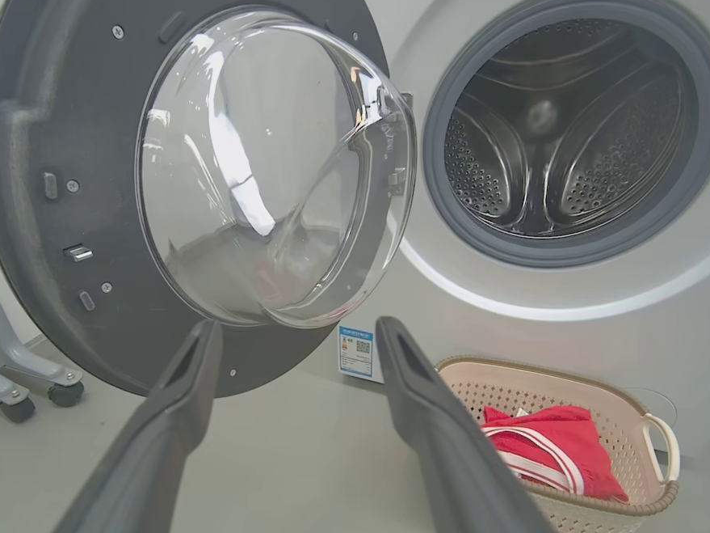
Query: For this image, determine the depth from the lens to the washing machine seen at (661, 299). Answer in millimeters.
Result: 568 millimeters
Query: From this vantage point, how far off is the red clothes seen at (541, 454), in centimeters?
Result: 54.8 centimeters
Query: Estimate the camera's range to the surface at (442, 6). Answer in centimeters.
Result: 50.5 centimeters
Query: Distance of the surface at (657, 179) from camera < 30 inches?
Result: Yes
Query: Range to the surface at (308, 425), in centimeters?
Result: 62.2 centimeters
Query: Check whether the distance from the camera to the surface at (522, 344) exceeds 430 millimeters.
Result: Yes
